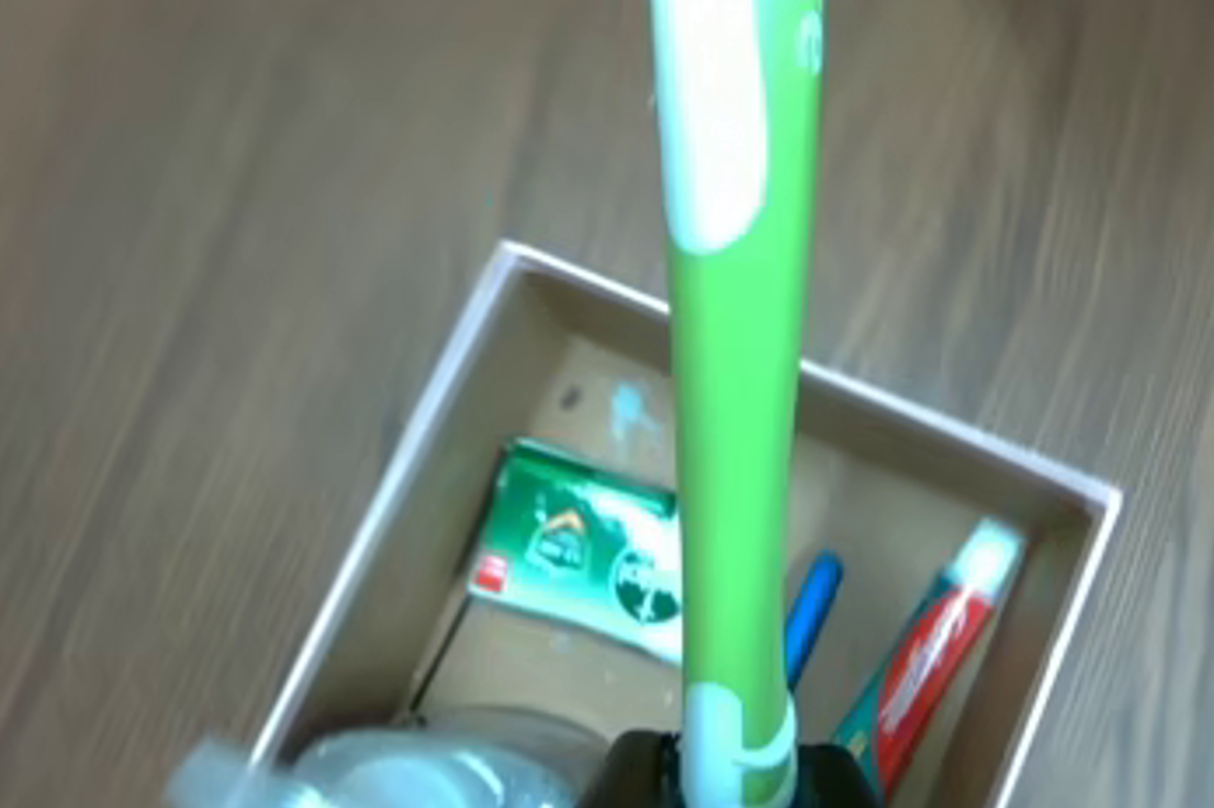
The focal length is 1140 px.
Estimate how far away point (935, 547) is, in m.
0.40
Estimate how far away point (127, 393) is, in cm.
43.2
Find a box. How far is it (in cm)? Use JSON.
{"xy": [474, 638], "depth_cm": 40.4}
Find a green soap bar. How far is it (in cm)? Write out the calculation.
Location: (572, 561)
Endpoints: (570, 621), (618, 478)
Apparent span = √((618 - 570)² + (621 - 478)²) = 151 px
Actual span ≈ 5.0 cm
Depth = focal length × actual span / apparent span = 1140 × 5.0 / 151 = 37.7 cm
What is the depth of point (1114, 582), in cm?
39.6
